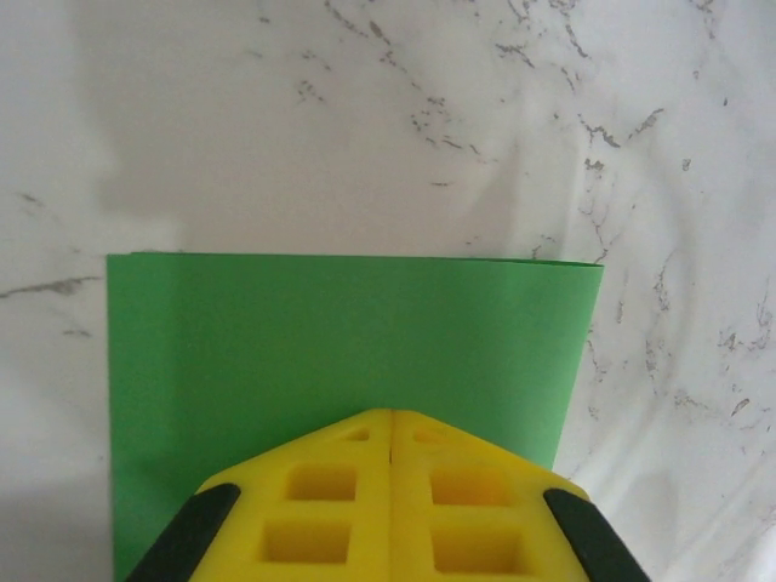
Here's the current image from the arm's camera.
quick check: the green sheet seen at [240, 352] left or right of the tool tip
left
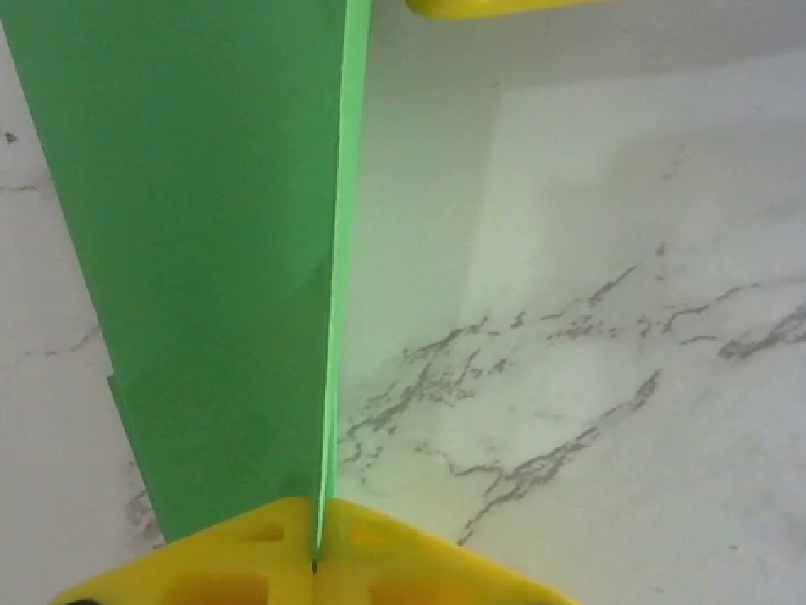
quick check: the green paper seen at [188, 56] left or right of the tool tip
left
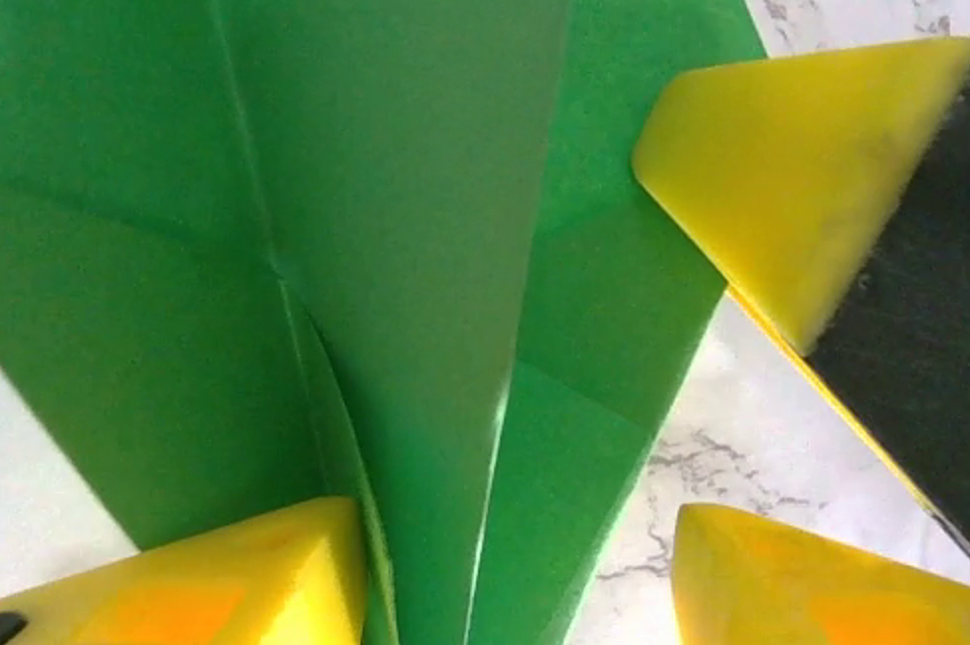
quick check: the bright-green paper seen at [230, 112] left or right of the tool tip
left
